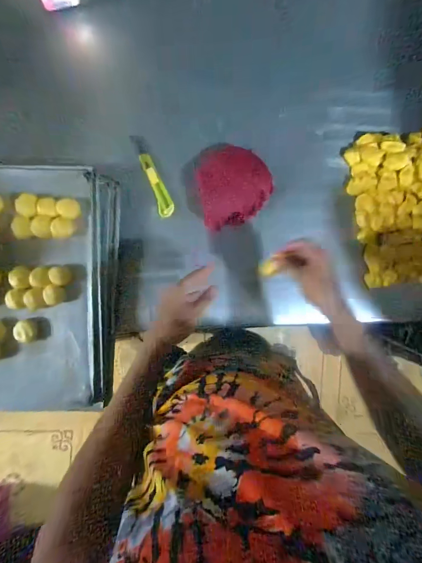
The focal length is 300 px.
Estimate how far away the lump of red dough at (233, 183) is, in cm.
63.8
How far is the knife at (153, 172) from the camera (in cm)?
63.4
